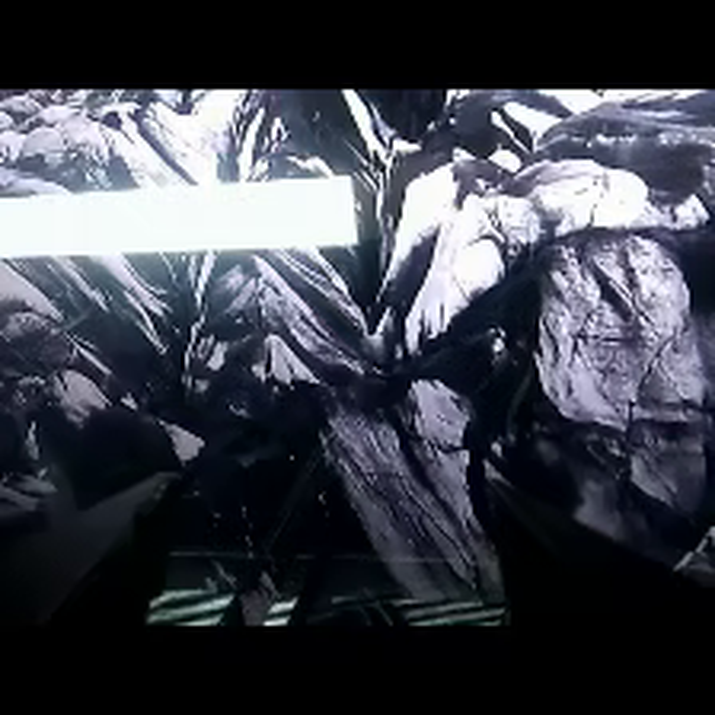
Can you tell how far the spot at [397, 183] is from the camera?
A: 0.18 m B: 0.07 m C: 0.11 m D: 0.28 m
D
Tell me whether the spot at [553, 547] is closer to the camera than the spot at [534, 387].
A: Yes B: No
A
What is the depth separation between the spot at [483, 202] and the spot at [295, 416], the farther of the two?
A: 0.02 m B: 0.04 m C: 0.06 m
C
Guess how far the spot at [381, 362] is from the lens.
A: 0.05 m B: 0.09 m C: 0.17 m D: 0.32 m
D
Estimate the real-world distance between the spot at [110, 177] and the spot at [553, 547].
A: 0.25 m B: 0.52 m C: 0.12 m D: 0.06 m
A
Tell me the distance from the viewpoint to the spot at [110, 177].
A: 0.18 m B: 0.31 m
B
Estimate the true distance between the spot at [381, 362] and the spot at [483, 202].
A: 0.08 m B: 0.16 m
A
